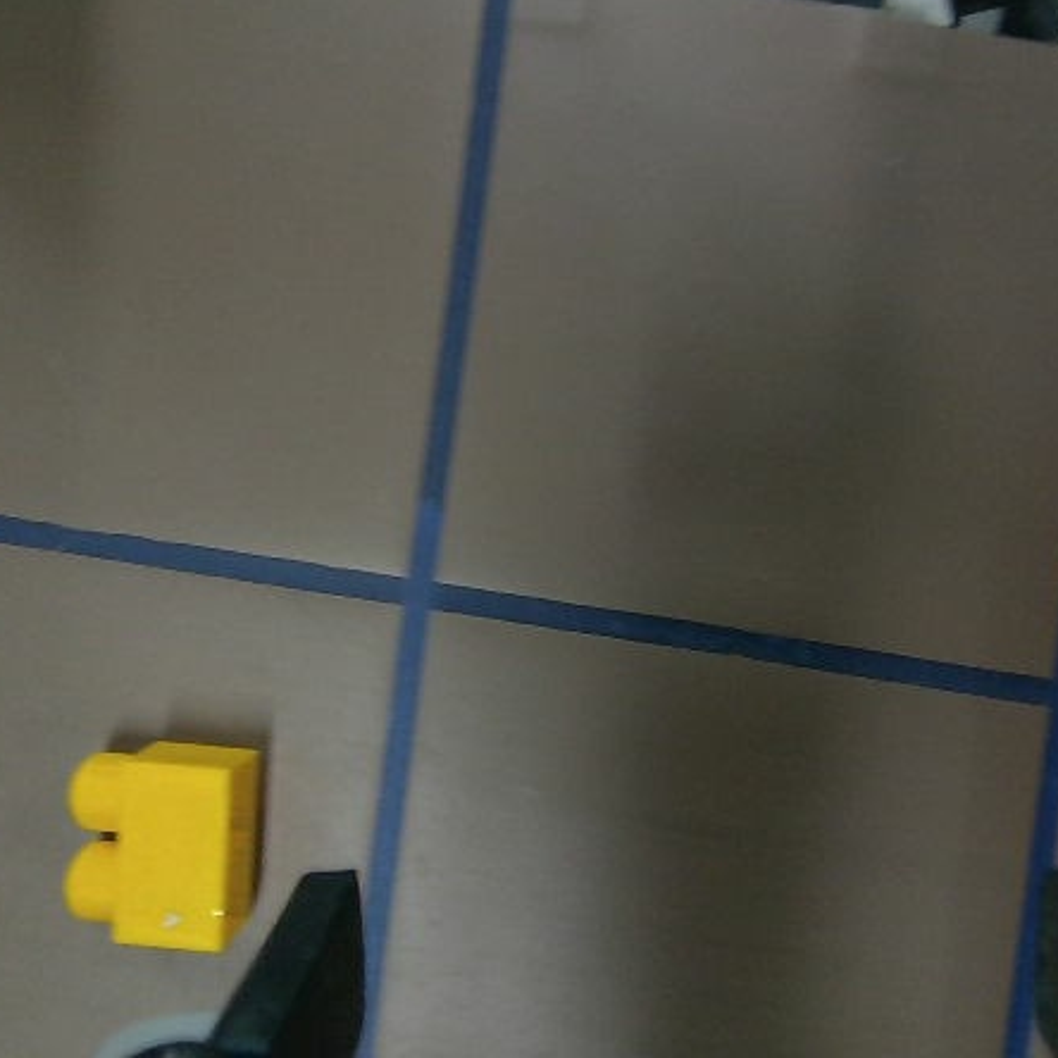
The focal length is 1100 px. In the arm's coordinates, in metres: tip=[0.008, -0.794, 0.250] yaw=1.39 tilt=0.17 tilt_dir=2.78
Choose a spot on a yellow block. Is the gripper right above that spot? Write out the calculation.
Yellow block: pixel (167, 878)
Spot straight below the gripper: (641, 684)
Offset right in the picture: about -0.164 m
Offset up in the picture: about -0.057 m
Picture right, in the arm's axes = (cos(yaw), sin(yaw)) = (cos(1.39), sin(1.39)) = (0.180, 0.984)
Picture up, in the arm's axes = (-sin(yaw), cos(yaw)) = (-0.984, 0.180)
Move = offset right * picture right + offset up * picture up = -0.164 * (0.180, 0.984) + (-0.057) * (-0.984, 0.180) = (0.027, -0.172) m
New position = tip + move = (0.008, -0.794) + (0.027, -0.172) = (0.035, -0.966) m
Length of the move = sqrt(0.027^2 + (-0.172)^2) = 0.174 m
Lined up (within 0.02 m)? 0.174 >= 0.02, so no
